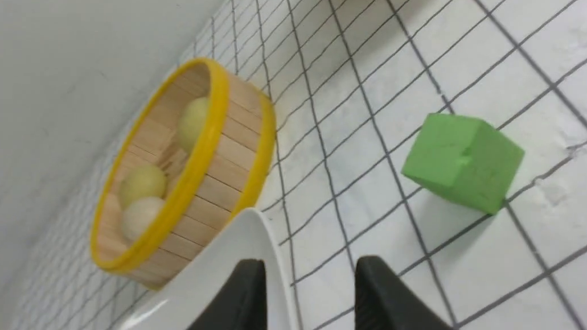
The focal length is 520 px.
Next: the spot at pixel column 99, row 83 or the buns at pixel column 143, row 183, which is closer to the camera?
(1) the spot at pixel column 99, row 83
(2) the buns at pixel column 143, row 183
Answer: (2) the buns at pixel column 143, row 183
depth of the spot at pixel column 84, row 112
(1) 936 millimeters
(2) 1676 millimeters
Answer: (1) 936 millimeters
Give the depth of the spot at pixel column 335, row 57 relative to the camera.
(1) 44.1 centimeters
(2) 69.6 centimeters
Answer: (1) 44.1 centimeters
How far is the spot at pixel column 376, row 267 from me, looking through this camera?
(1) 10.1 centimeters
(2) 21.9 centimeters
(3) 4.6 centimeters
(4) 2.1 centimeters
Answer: (1) 10.1 centimeters
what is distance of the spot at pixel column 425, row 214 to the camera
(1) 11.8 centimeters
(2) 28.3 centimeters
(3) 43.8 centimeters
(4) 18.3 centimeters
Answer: (2) 28.3 centimeters
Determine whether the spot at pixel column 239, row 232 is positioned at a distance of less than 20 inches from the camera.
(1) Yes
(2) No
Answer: (1) Yes
